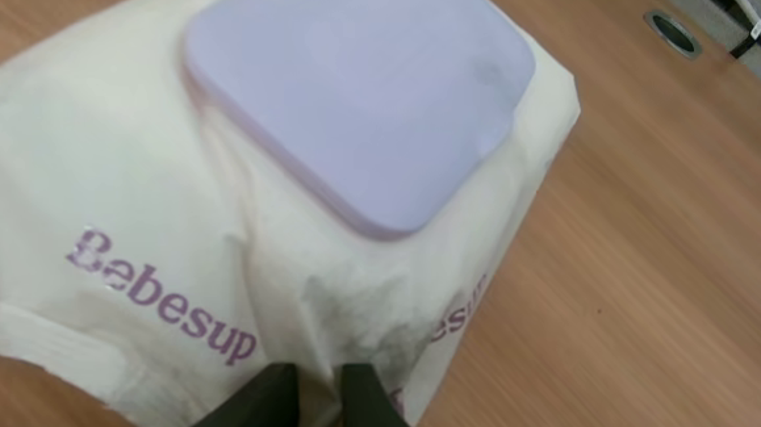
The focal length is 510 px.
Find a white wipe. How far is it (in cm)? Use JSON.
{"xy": [136, 254], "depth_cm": 11.5}
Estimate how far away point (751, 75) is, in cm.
54.8
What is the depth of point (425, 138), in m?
0.135
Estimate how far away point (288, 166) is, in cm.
12.3
